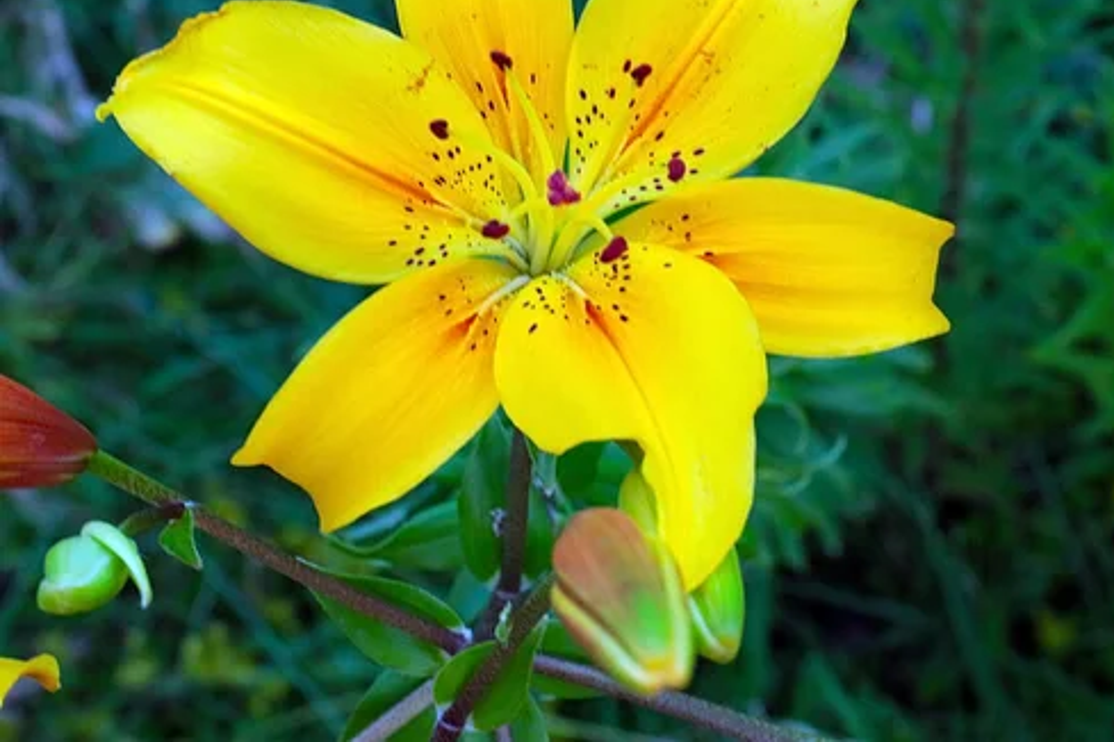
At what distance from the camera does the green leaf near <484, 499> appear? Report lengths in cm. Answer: 45.4 cm
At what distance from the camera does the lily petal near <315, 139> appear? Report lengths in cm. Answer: 43.0 cm
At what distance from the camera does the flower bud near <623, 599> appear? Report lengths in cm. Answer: 37.7 cm
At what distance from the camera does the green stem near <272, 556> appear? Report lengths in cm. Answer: 41.7 cm
